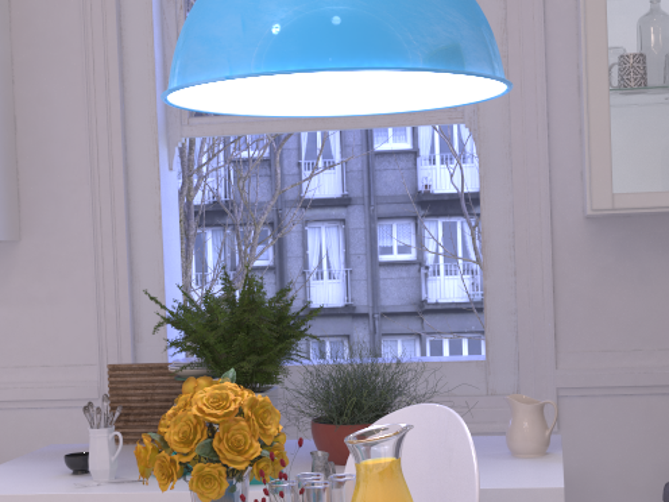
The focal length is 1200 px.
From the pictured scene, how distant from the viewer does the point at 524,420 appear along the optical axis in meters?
3.01

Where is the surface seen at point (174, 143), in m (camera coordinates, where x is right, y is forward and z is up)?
(-0.52, 3.97, 0.35)

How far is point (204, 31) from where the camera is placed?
179 centimetres

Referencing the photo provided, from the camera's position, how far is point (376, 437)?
5.69 ft

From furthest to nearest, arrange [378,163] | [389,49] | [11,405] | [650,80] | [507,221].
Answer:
[378,163] → [11,405] → [507,221] → [650,80] → [389,49]

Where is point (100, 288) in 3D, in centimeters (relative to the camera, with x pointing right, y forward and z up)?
(-74, 387, -12)

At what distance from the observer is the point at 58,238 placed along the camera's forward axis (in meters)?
3.90

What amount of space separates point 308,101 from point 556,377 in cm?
168

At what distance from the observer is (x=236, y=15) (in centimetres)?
175

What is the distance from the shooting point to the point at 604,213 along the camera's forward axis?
3229mm

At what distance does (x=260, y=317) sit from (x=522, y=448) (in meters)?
0.77

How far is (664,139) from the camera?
3.17m

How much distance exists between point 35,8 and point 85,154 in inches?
19.4

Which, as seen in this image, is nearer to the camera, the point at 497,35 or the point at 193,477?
the point at 193,477

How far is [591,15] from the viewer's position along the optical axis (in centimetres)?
320

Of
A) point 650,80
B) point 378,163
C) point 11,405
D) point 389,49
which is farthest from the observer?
point 378,163

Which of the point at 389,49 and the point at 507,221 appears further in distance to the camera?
the point at 507,221

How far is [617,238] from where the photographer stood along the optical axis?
3581mm

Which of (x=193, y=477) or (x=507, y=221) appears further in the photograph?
(x=507, y=221)

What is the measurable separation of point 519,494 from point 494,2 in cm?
168

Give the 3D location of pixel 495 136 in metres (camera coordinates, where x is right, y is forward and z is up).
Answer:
(0.50, 3.68, 0.35)

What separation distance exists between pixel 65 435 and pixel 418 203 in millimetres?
3537

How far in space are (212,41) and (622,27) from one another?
1.73 m
